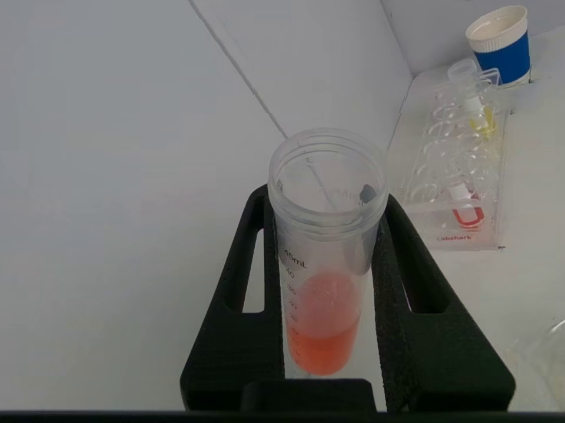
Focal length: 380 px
Query: How far from the camera would you say the point at (335,117) is?
Result: Approximately 49.2 centimeters
Query: Camera-wise, the point at (553,18) or the point at (158,302), which is closer?
Result: The point at (158,302)
Query: Which has the lower depth value, the point at (110,177) or the point at (552,301)?
Result: The point at (110,177)
Query: distance camera the point at (340,17)
Result: Approximately 51.3 centimeters
Query: What depth does the camera see the point at (305,56) at?
Result: Approximately 44.8 centimeters
Query: Give the 3D distance separating the point at (305,56) and the point at (340,17).
Result: Approximately 11.7 centimeters
Query: How far is the point at (552,301) located from the point at (335,117)?
Result: Approximately 31.0 centimeters
Query: What's the distance between the point at (553,18) and the point at (110,177)?
Result: Approximately 67.4 centimeters
